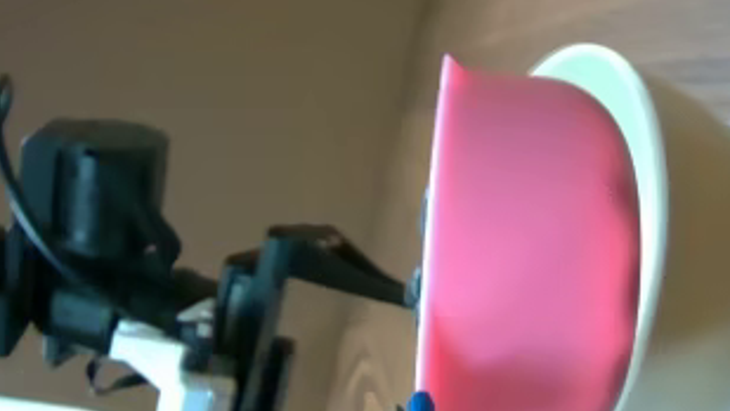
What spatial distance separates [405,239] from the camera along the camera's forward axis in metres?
0.869

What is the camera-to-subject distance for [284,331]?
1097 millimetres

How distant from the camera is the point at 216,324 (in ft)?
1.259

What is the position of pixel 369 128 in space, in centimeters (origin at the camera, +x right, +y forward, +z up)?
(0.9, 103.5, 10.4)

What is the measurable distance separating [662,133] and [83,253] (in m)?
0.302

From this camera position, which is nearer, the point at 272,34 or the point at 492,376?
the point at 492,376

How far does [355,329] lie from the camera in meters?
1.036

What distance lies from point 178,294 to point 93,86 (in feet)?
2.148

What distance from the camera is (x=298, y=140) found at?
102.5 cm

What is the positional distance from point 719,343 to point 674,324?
0.076 ft

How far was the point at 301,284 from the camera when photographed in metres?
1.088

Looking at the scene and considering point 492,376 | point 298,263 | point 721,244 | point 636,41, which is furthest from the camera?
point 636,41

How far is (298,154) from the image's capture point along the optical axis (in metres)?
1.028

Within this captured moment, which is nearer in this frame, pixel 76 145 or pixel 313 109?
pixel 76 145

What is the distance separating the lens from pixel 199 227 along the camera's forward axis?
3.383 feet

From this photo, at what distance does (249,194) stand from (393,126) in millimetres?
212

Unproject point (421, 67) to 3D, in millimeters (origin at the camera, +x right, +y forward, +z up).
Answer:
(74, 957, 175)

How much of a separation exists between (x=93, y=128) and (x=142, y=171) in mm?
40

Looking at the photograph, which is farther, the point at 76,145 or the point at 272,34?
the point at 272,34

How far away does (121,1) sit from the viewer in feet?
3.174

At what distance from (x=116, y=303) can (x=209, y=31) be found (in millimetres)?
645

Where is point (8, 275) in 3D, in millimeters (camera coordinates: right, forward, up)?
(-181, 409, -35)

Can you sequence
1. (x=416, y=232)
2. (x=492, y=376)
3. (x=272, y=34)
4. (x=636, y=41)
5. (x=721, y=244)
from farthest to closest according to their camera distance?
1. (x=272, y=34)
2. (x=416, y=232)
3. (x=636, y=41)
4. (x=721, y=244)
5. (x=492, y=376)
